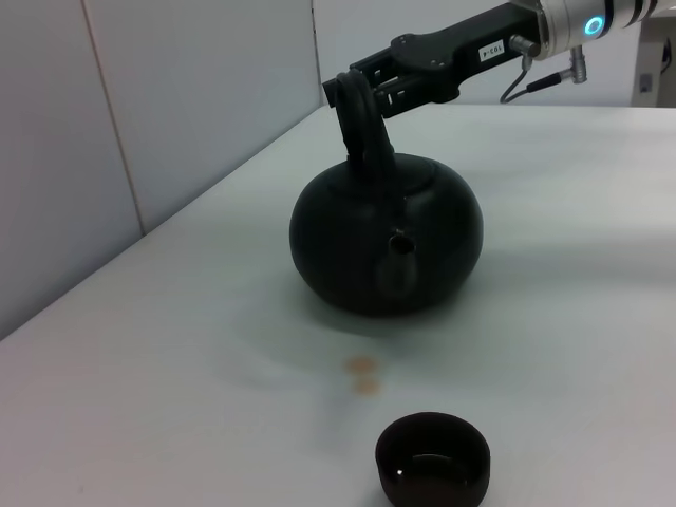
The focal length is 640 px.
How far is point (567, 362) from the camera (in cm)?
37.7
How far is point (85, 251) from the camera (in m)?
0.538
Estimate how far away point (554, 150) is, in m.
0.666
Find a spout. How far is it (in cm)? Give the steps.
Location: (397, 269)
Edge pixels: (377, 266), (416, 266)
Size in the image = 416 - 377 = 39 px
Physical size: about 2.3 cm
Distance = focal length * physical size / size in the image = 640 * 2.3 / 39 = 37.7 cm
